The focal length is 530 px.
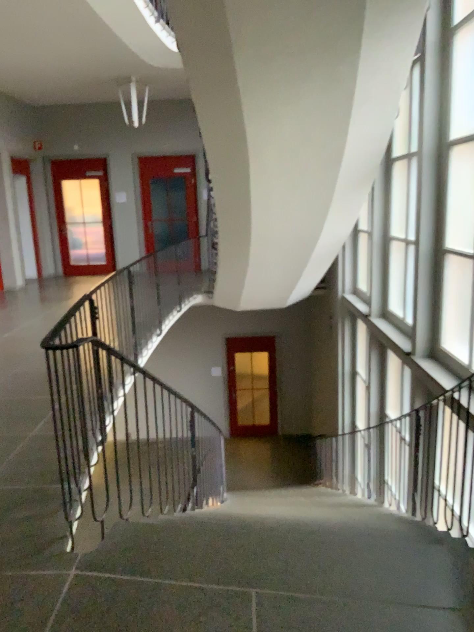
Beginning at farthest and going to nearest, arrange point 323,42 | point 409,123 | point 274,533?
point 409,123, point 323,42, point 274,533

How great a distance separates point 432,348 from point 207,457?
218cm

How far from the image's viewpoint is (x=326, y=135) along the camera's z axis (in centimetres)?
407

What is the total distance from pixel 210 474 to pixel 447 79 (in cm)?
381

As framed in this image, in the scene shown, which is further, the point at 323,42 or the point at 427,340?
the point at 427,340

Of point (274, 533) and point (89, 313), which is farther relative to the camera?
point (89, 313)

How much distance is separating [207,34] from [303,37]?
591 mm

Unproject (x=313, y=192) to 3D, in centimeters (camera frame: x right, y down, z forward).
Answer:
(71, -107, 487)

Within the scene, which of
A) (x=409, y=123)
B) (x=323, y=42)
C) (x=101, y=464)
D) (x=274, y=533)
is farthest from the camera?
(x=409, y=123)

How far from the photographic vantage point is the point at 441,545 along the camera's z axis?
88.2 inches

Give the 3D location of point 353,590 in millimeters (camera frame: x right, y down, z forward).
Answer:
(433, 1038, 1955)

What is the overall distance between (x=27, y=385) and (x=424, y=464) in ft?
10.3

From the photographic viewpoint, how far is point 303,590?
197 cm

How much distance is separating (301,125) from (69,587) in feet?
10.8

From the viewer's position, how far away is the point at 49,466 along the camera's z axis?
2.98m

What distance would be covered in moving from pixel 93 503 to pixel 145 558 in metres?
0.54

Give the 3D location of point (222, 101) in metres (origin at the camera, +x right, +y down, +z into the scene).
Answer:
(-0.10, -1.51, 3.83)

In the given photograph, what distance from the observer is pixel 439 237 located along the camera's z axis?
176 inches

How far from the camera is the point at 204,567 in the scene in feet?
6.86

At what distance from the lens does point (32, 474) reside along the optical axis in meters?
2.89

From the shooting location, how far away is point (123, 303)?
4.64m

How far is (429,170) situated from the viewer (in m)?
4.46
